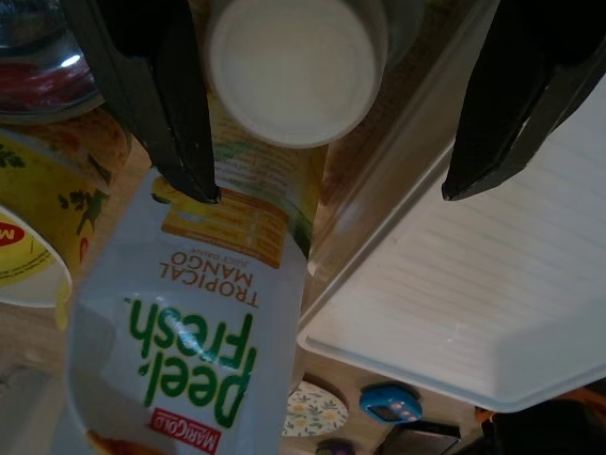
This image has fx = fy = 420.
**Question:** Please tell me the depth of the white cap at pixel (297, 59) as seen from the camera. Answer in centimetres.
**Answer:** 9.2 cm

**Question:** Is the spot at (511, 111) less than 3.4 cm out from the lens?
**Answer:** No

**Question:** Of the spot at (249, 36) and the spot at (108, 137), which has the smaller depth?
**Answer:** The spot at (249, 36)

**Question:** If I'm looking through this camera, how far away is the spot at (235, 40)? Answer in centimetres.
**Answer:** 8.9 cm

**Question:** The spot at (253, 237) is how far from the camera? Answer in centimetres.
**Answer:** 13.9 cm

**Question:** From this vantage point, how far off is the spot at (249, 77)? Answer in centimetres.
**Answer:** 9.5 cm

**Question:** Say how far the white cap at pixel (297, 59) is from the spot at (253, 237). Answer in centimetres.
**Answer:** 6.4 cm

